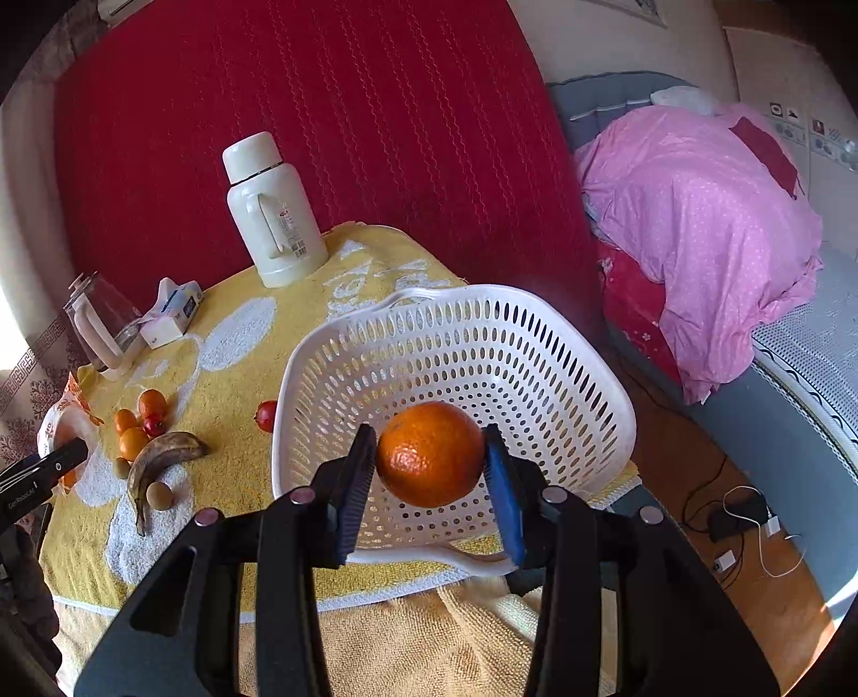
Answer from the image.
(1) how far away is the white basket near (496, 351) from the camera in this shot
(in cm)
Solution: Around 23.3 cm
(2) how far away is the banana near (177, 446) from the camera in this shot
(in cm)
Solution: Around 23.2 cm
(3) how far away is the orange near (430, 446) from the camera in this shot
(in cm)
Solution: Around 10.1 cm
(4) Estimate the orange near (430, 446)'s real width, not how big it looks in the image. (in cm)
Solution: Around 3.6 cm
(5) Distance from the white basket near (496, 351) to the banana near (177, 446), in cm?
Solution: Around 29.3 cm
